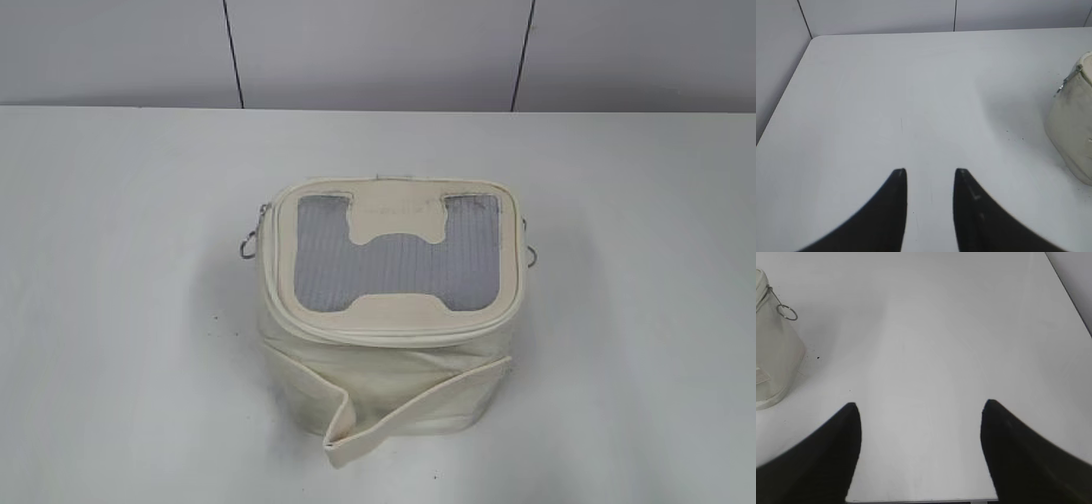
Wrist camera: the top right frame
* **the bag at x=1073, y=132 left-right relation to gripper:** Right.
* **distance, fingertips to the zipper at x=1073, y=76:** 13.1 inches.
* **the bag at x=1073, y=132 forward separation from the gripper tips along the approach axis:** 9.8 inches.
